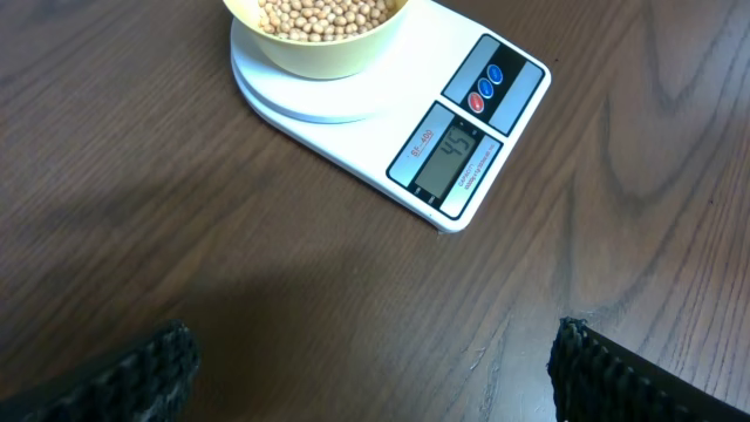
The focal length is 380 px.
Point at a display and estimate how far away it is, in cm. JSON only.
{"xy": [451, 154], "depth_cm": 25.1}
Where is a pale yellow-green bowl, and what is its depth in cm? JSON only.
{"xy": [334, 59], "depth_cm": 21.5}
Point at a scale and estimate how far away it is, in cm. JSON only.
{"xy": [417, 122], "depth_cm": 25.4}
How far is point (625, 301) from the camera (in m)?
0.237
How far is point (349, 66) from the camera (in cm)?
22.7
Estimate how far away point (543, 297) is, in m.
0.237
